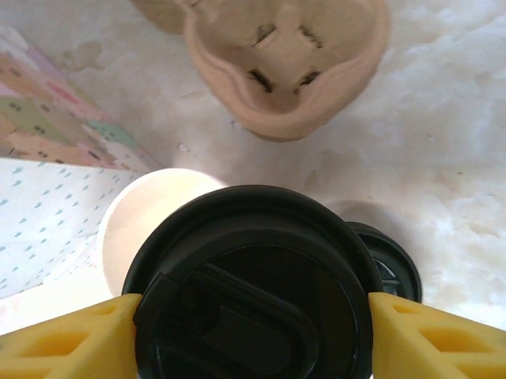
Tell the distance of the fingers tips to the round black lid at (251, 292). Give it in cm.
Around 1.3 cm, I'd say.
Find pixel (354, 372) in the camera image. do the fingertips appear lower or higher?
The fingertips are higher in the camera image.
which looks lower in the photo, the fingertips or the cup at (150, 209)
In the photo, the fingertips appear lower than the cup at (150, 209).
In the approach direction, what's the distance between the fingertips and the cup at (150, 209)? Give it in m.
I'd say 0.086 m.
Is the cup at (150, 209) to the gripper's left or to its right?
left
